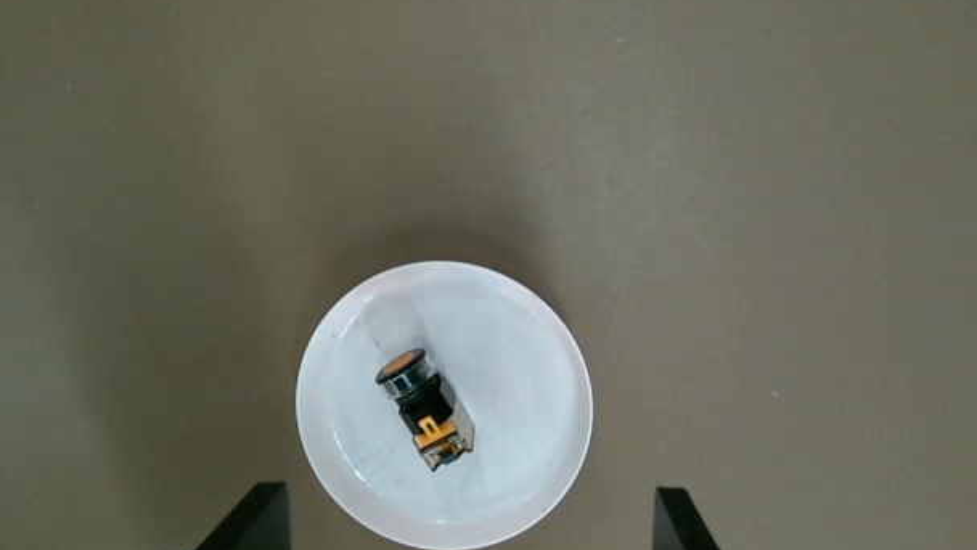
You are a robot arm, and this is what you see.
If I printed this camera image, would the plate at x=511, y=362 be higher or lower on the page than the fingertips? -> The plate at x=511, y=362 is higher in the camera image.
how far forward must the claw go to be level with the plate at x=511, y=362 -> Around 0.23 m forward.
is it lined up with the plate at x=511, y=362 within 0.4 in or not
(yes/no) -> no
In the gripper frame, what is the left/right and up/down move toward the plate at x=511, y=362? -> The gripper should go 0.01 m right and 0.02 m down.
